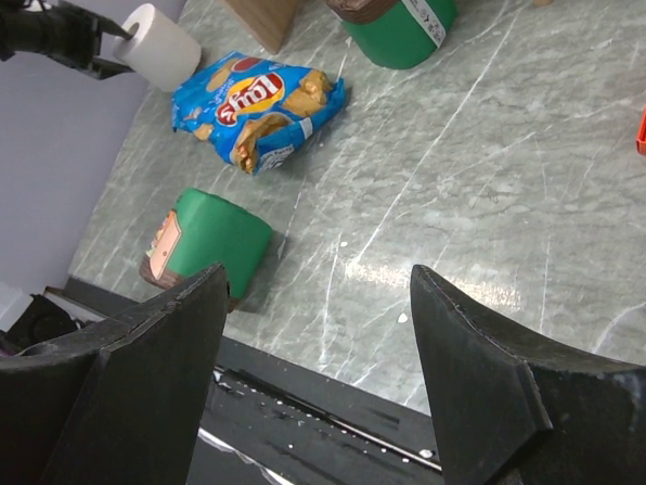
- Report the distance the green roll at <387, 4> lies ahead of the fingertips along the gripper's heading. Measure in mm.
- 357 millimetres.
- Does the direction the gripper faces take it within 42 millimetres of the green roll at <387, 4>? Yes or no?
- No.
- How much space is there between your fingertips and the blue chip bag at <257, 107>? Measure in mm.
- 426 millimetres.
